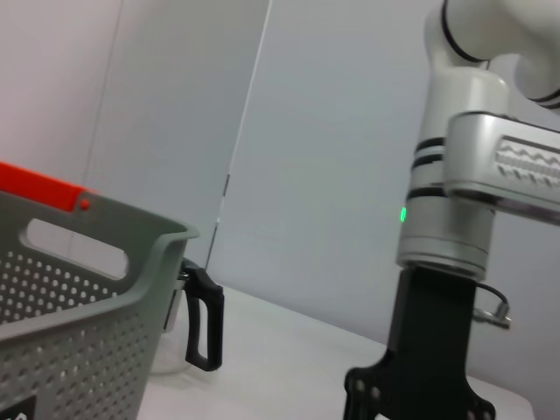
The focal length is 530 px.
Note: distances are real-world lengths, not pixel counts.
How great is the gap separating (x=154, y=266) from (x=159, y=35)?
470 millimetres

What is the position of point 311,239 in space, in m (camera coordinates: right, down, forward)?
(0.068, 0.048, 0.977)

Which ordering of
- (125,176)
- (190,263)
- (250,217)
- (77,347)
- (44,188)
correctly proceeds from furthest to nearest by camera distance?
(250,217) → (125,176) → (190,263) → (44,188) → (77,347)

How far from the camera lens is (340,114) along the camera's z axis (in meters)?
0.957

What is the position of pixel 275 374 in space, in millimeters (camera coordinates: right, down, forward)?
(1, 200, 665)

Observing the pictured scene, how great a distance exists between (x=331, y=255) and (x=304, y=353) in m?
0.244

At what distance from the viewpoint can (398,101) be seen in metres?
0.928

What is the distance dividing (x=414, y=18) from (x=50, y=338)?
84.0 centimetres

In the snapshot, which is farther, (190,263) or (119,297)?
(190,263)

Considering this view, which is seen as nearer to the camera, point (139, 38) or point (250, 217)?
point (139, 38)

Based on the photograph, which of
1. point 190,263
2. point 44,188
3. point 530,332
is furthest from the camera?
point 530,332

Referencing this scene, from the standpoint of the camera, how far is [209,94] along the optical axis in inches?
34.31

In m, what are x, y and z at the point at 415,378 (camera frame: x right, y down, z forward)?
(0.099, 0.116, 0.377)

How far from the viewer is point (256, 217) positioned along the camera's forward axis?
100.7cm

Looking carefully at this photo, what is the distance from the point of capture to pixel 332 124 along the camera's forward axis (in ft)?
3.155

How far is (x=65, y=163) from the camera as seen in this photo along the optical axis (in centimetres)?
60.8

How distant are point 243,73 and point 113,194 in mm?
377

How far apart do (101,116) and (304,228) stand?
17.71 inches

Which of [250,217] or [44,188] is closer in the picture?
[44,188]

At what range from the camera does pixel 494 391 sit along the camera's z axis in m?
0.826

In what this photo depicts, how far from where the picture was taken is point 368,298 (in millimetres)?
946

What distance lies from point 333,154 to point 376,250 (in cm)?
18.9

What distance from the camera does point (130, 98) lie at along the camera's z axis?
0.687m
